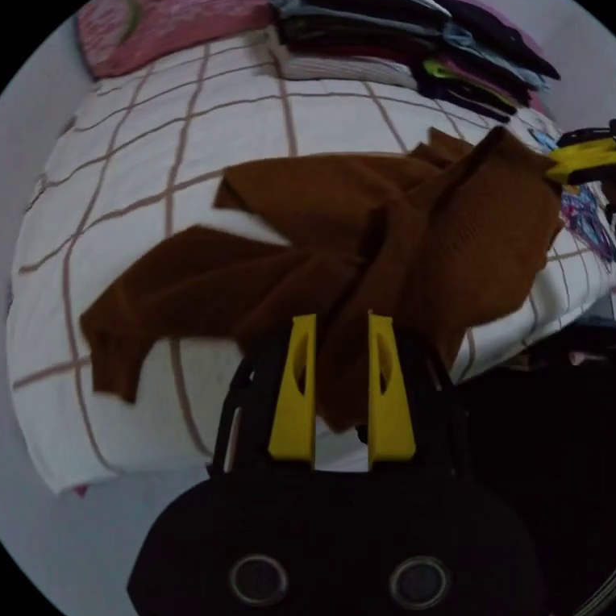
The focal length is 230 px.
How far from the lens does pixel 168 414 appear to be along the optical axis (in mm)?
205

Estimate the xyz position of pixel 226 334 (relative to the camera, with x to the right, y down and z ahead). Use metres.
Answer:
(-0.083, 0.026, 0.220)

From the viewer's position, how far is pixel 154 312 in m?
0.21

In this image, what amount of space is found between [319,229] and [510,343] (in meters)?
0.35

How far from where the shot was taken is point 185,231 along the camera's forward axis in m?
0.23

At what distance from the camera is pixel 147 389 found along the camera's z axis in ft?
0.68

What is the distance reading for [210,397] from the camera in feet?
0.69

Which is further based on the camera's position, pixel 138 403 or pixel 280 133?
pixel 280 133

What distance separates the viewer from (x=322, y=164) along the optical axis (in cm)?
25.1

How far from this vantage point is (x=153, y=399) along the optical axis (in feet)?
0.68

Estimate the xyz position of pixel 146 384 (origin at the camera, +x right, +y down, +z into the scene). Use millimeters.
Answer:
(-183, 81, 208)

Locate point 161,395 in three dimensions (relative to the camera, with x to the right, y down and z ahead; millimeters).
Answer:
(-163, 92, 208)

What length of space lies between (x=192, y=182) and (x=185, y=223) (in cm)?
6.5

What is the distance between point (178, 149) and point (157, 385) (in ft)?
1.08

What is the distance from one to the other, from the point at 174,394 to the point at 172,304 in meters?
0.10

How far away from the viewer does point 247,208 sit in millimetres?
248

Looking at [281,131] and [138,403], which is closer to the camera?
[138,403]

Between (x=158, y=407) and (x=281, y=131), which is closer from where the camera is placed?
(x=158, y=407)

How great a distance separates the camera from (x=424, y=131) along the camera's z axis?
317 millimetres

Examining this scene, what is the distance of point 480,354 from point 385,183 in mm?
264
